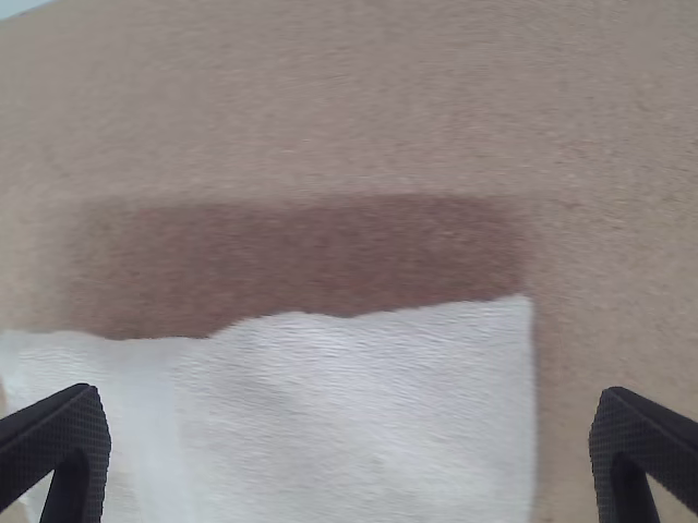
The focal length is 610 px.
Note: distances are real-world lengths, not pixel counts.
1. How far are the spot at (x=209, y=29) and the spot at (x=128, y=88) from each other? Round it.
~5 centimeters
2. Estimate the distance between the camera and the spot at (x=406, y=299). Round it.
~25 centimeters
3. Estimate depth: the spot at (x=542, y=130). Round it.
~24 centimeters
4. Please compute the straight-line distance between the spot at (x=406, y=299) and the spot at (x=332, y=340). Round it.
~3 centimeters
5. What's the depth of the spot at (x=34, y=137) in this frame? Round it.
~27 centimeters
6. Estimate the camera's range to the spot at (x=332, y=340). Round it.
~25 centimeters
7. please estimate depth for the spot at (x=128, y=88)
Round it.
~26 centimeters
